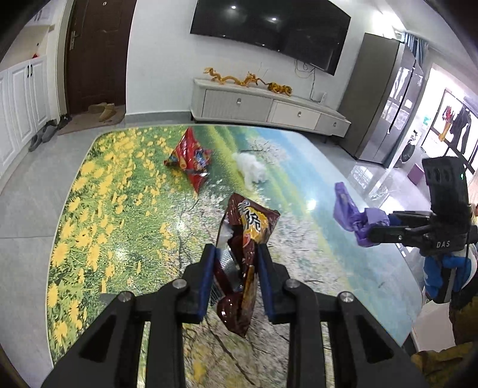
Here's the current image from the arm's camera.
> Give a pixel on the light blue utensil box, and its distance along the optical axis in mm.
Not in the image
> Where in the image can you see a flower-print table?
(99, 215)
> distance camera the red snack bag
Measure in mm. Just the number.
252
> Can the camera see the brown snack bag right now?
Yes
